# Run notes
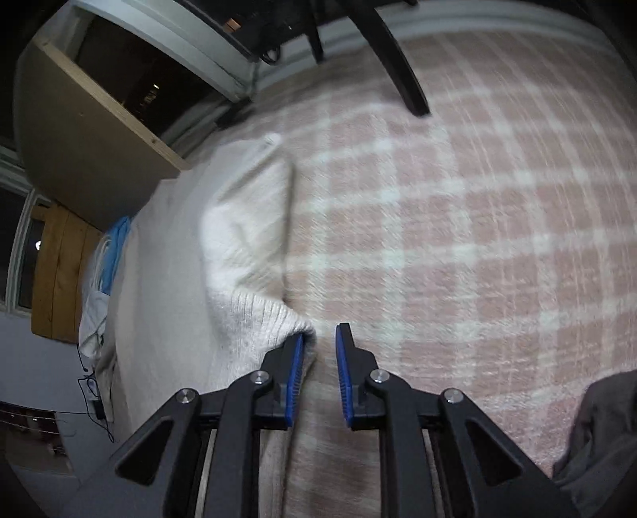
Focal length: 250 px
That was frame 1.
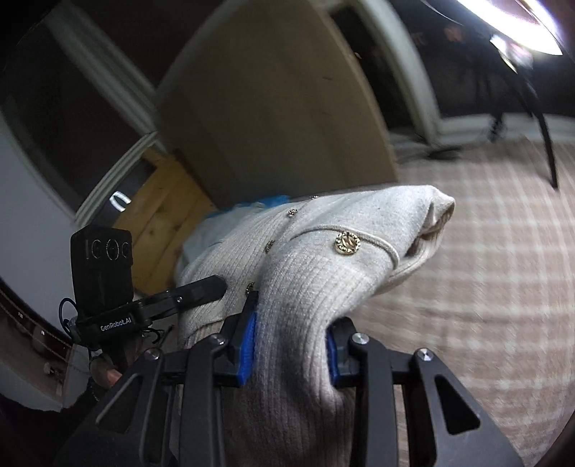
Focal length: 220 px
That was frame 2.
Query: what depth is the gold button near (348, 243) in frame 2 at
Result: about 0.111 m
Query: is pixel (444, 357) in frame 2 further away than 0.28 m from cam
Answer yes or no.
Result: no
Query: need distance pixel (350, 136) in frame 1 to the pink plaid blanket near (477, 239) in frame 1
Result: about 0.139 m
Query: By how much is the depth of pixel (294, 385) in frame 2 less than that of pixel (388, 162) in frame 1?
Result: 0.090 m
